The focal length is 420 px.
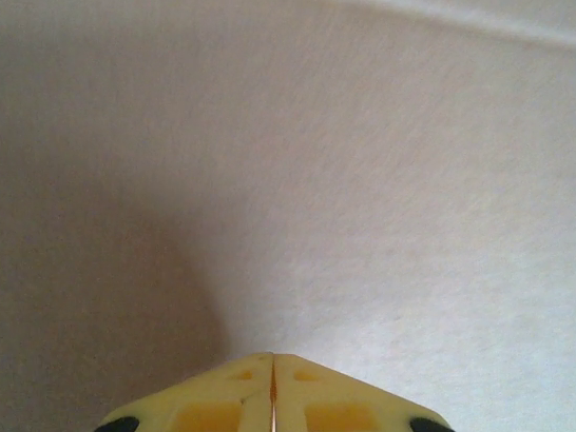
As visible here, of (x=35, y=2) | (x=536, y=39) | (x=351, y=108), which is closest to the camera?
(x=35, y=2)

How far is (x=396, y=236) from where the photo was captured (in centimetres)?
12.4

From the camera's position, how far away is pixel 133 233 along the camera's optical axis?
0.10 m

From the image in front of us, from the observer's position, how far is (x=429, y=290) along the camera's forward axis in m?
0.13

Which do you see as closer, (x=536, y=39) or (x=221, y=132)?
(x=221, y=132)

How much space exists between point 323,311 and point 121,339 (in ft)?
0.18

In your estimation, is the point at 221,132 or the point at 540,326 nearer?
the point at 221,132

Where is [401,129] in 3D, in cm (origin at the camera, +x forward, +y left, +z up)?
(12.1, -3.2, 2.5)

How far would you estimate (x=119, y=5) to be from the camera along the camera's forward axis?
9.0 cm

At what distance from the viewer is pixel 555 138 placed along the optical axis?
0.14 metres

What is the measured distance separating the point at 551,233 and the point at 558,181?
0.70 inches

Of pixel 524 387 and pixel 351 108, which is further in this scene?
pixel 524 387

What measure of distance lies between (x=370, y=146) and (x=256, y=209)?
37mm

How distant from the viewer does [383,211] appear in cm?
12.2

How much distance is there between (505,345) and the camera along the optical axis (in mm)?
146

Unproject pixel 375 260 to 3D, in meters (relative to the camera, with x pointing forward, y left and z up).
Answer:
(0.122, -0.025, -0.013)

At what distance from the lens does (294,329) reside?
0.377 ft

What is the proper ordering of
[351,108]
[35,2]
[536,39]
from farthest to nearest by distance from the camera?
[536,39] → [351,108] → [35,2]

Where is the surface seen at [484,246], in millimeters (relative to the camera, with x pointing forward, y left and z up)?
(137, -63, -10)

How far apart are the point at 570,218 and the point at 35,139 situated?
16.7cm

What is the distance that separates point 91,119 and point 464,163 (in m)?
0.11

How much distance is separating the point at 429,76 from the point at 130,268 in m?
0.10

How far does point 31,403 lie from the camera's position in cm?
9.2
